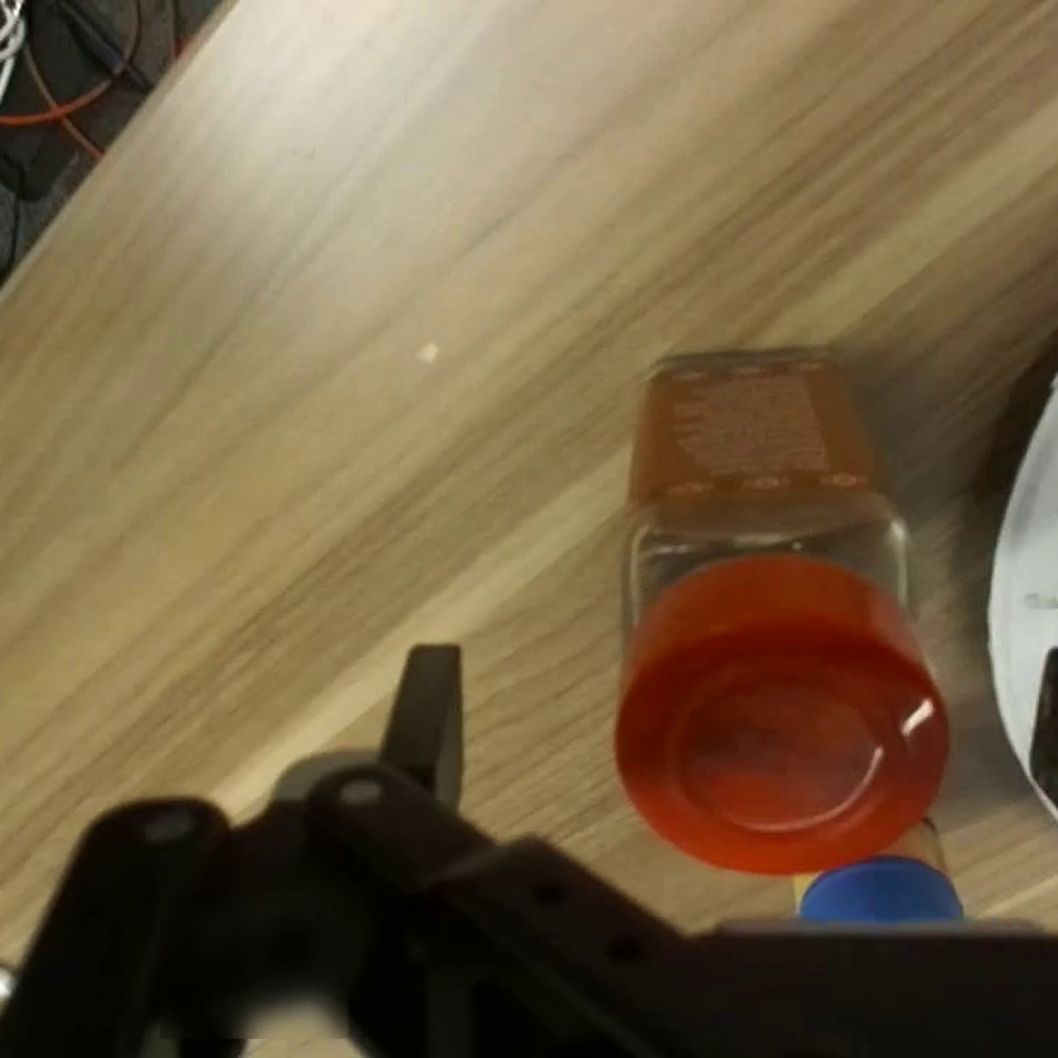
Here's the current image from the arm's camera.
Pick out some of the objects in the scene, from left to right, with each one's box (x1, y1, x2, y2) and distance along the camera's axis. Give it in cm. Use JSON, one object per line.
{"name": "orange plastic object", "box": [616, 554, 948, 874], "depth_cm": 13.7}
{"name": "bottle with blue cap", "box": [795, 820, 962, 924], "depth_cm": 21.2}

